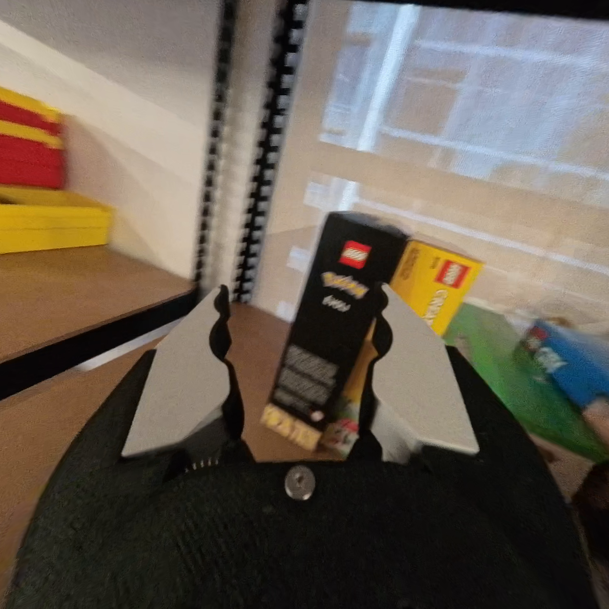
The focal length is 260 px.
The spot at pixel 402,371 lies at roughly 3 in from the camera.
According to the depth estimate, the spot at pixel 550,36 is 13 in from the camera.
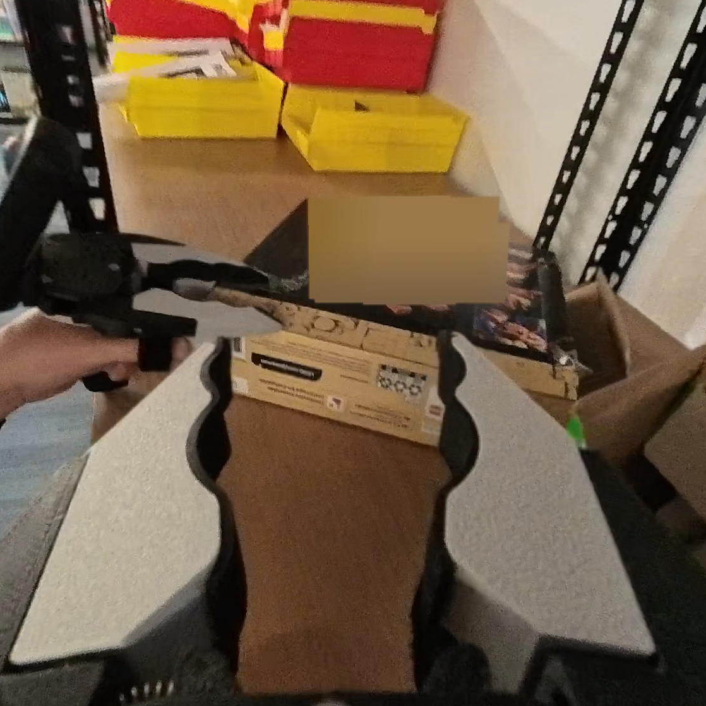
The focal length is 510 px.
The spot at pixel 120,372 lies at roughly 14 in from the camera.
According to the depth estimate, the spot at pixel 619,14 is 24 in from the camera.
